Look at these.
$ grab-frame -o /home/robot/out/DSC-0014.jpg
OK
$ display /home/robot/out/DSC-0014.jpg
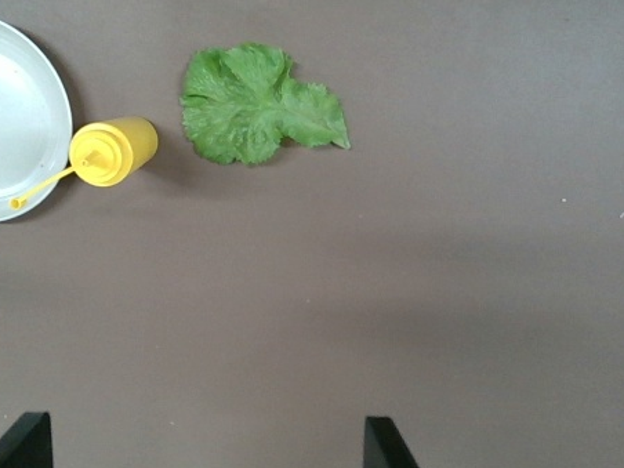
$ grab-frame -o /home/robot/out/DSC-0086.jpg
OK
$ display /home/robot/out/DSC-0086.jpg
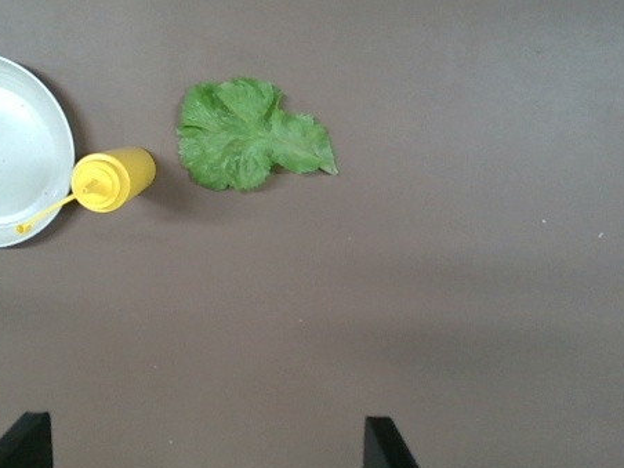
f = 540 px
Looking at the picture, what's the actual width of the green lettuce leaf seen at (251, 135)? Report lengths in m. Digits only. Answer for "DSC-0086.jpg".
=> 0.145
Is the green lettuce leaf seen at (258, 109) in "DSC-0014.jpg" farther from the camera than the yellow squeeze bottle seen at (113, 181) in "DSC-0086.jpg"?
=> Yes
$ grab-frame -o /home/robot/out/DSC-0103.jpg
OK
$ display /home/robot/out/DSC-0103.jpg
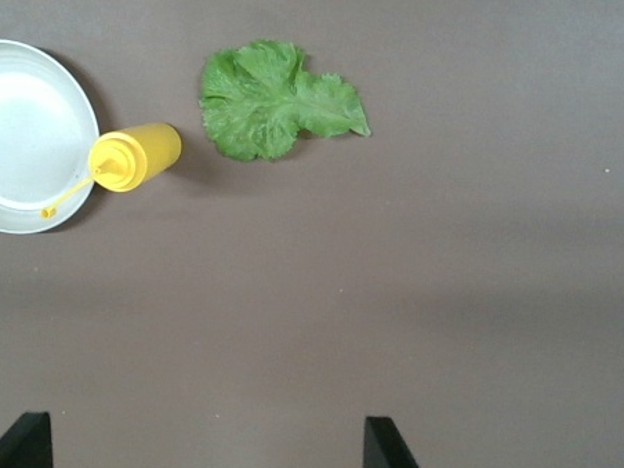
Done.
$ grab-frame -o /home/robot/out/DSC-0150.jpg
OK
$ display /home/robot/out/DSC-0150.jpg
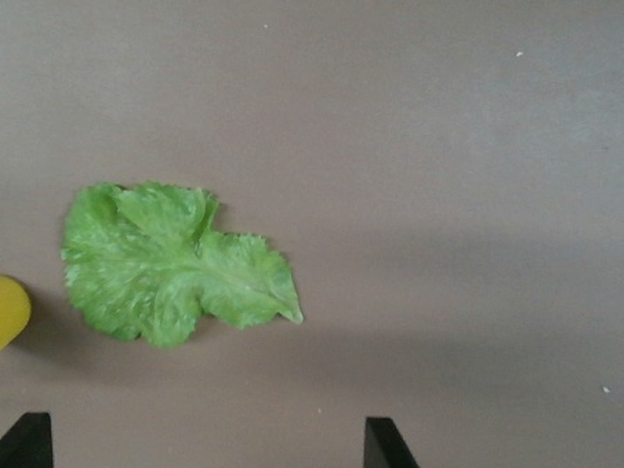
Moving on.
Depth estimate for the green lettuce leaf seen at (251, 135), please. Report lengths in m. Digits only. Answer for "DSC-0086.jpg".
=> 0.542
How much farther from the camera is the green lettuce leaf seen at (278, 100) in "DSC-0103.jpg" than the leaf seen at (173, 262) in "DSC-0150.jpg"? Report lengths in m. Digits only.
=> 0.162
